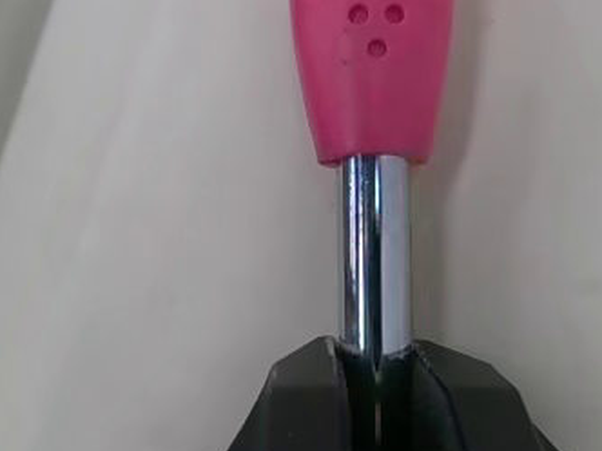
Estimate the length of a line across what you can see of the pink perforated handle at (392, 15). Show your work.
Real size: about 2.1 cm
Edges: (292, 15), (450, 15)
Apparent size = 450 - 292 = 158 px
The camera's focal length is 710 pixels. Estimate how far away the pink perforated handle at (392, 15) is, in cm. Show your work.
Distance = focal length * real size / apparent size = 710 * 2.1 / 158 = 9.4 cm
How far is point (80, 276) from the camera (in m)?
0.111
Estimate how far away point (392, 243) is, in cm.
9.6
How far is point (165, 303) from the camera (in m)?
0.107
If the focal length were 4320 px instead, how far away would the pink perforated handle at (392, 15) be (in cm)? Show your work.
Distance = focal length * real size / apparent size = 4320 * 2.1 / 158 = 57.4 cm
